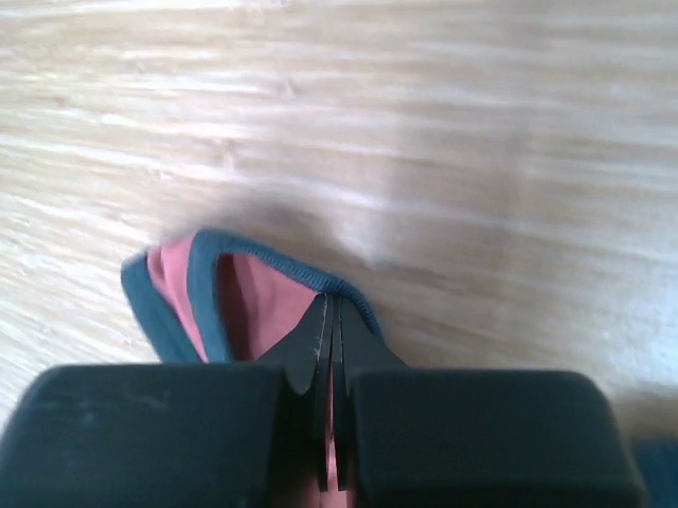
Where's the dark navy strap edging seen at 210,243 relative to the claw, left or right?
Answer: Easy: left.
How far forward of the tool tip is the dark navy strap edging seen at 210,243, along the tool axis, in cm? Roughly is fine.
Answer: About 2 cm along the axis.
